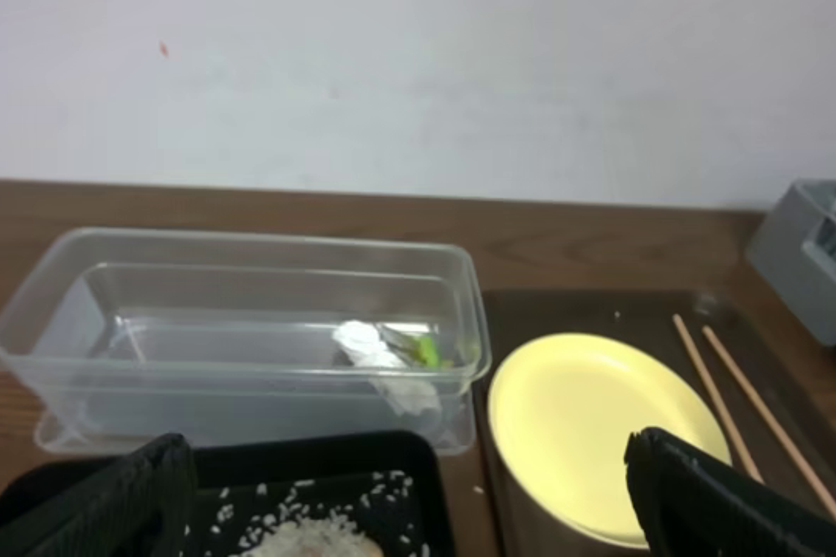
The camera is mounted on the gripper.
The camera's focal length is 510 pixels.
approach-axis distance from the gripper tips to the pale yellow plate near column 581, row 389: 27.4 centimetres
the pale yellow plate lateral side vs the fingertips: right
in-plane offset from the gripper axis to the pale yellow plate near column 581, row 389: 14.8 centimetres to the right, then 20.2 centimetres down
